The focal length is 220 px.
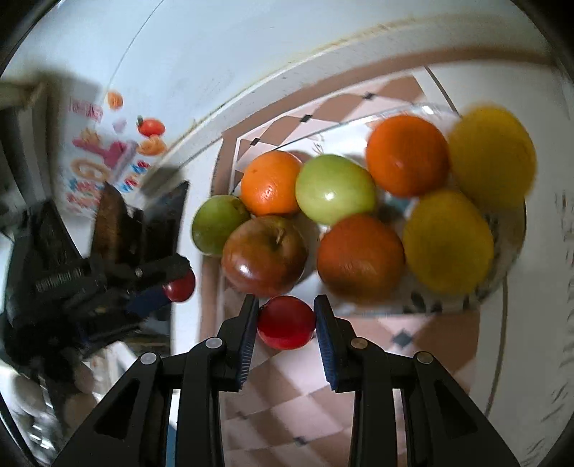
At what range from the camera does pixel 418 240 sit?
0.320ft

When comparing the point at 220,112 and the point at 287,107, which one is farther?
the point at 220,112

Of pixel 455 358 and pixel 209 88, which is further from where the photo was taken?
pixel 209 88

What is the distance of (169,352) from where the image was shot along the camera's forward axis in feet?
1.022

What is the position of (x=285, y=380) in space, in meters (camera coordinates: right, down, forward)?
(0.000, 0.131, 0.184)

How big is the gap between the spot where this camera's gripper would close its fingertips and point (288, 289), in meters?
0.031

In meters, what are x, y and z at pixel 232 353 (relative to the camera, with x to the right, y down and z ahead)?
(-0.019, 0.038, 0.070)

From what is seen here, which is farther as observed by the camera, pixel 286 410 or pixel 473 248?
pixel 286 410

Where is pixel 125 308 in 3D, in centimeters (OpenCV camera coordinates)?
(-13.3, 5.3, 14.3)

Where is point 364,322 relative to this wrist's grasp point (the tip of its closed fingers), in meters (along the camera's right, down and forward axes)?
(0.060, 0.024, 0.028)

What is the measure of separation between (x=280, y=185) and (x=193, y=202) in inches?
9.60

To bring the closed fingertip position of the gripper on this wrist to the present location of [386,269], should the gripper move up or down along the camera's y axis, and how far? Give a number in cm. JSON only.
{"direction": "up", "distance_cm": 2.3}

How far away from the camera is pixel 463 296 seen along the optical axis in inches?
3.89

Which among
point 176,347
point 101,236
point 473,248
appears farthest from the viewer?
point 176,347

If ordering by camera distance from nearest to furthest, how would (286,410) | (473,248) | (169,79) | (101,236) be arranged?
(473,248)
(286,410)
(169,79)
(101,236)

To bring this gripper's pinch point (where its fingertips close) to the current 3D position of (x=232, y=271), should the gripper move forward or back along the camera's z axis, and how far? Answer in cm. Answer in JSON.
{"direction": "forward", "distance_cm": 2.7}

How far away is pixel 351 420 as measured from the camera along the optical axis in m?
0.138

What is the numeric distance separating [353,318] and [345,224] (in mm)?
83

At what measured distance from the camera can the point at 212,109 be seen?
0.300 metres

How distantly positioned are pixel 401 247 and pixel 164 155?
18.92 inches

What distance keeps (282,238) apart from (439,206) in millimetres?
104

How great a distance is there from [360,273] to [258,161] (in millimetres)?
127

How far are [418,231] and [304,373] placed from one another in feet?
0.505

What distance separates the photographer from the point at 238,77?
24.0 centimetres

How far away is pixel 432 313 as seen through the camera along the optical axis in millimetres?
107

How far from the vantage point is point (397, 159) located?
0.375 ft

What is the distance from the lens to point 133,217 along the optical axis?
1.138 ft
